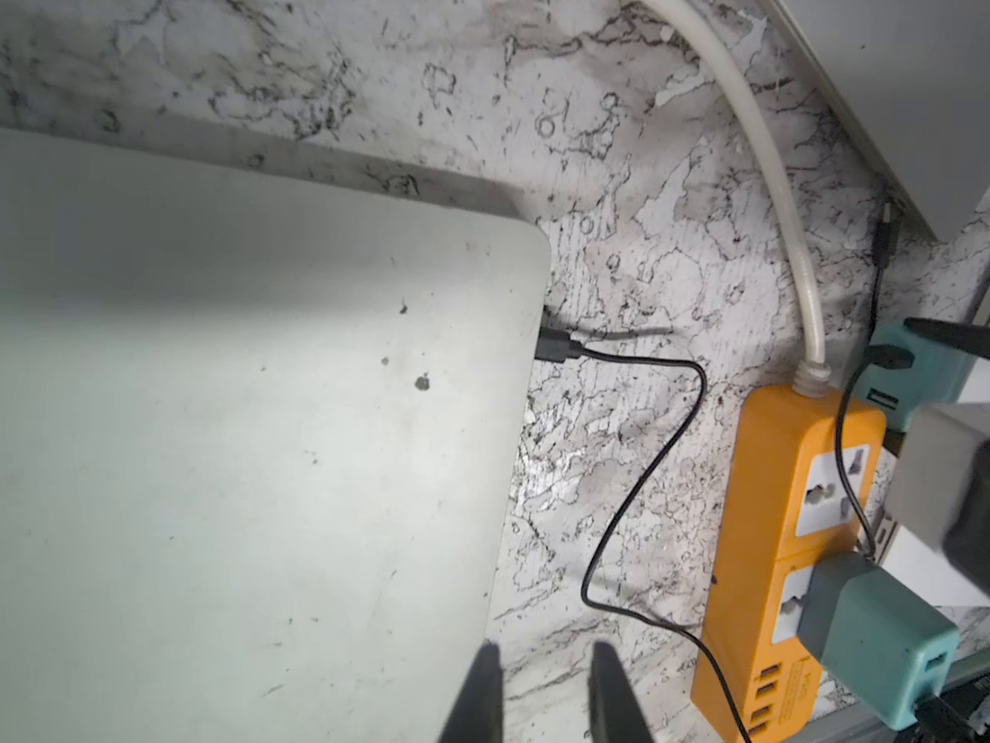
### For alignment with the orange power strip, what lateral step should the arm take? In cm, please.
9.5 right

